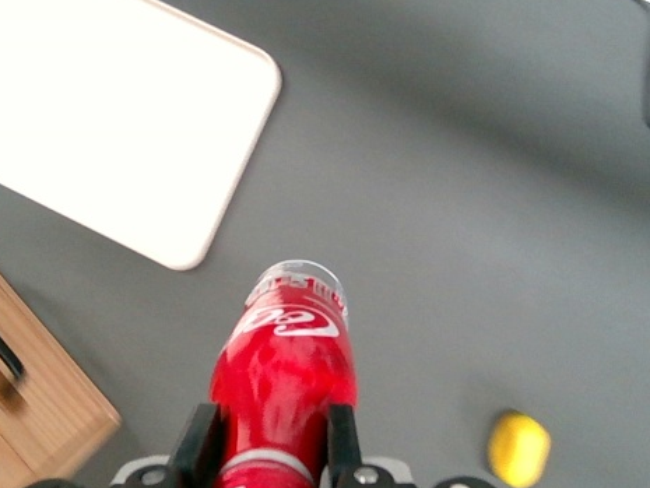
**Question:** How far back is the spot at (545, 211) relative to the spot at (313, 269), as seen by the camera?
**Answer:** 0.372 meters.

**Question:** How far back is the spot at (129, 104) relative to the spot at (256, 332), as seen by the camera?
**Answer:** 0.439 meters.

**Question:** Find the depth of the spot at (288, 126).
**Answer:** 0.603 meters.

